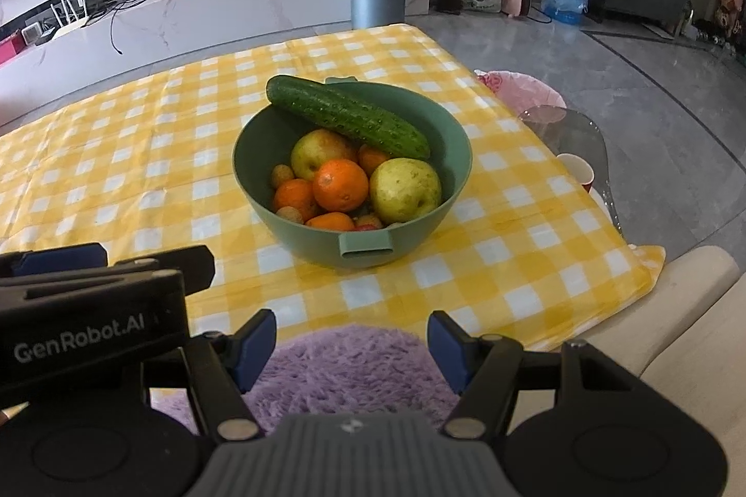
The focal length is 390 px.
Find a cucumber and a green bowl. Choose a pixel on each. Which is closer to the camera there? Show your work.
Cucumber: pixel (348, 117), depth ≈ 33.6 cm
Green bowl: pixel (366, 245), depth ≈ 24.4 cm
Depths: 24.4 < 33.6
Closer to the camera: green bowl
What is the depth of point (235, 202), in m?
0.383
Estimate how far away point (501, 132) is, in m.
0.446
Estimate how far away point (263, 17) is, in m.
1.566
